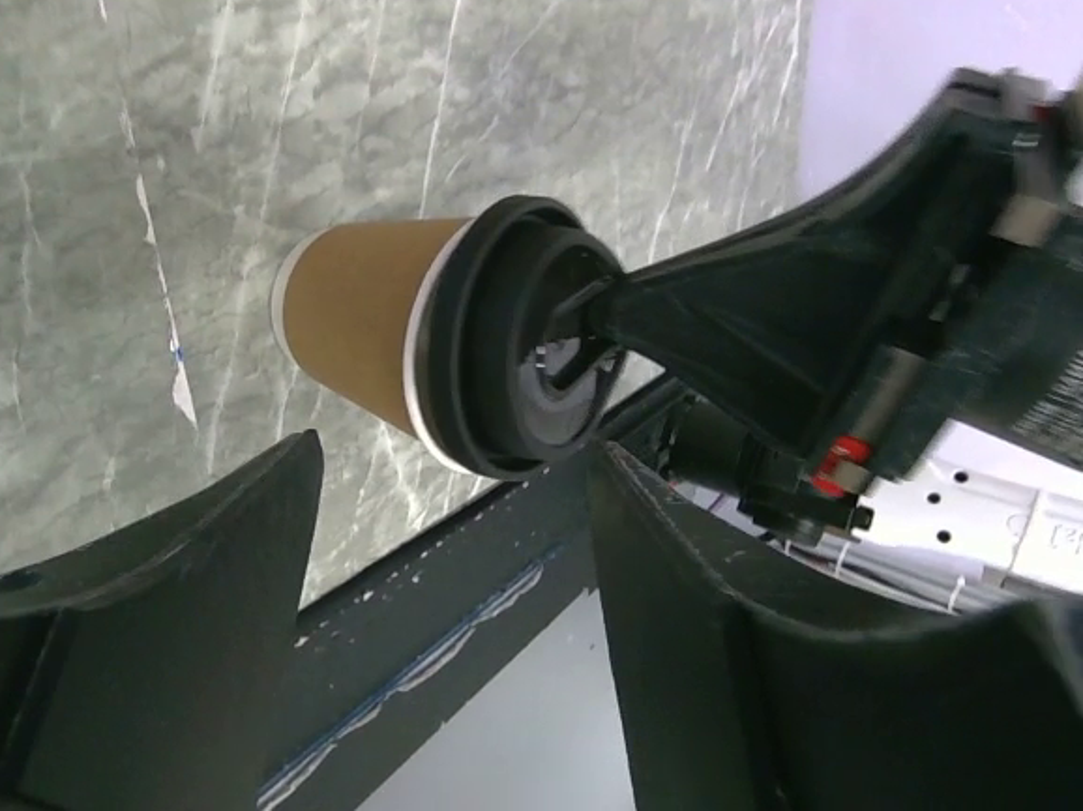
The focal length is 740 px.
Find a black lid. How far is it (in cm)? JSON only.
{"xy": [514, 379], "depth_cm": 20.4}
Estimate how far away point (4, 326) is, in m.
0.212
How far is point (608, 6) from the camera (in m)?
0.398
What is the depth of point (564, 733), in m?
0.533
